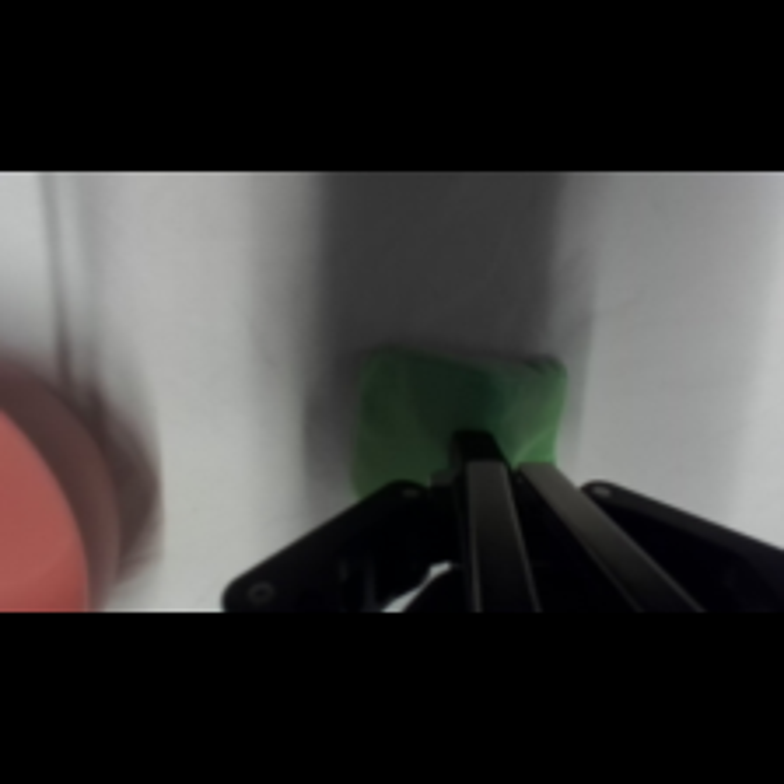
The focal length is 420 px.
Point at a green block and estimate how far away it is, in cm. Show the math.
Position in the image: (411, 404)
Endpoints: (362, 423), (558, 423)
Size in pixels = 558 − 362 = 196 px
Real size ≈ 8.8 cm
Depth = focal length × real size / size in pixels = 420 × 8.8 / 196 = 18.9 cm
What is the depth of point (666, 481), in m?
0.22
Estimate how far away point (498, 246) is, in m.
0.19
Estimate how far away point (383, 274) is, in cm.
19.2
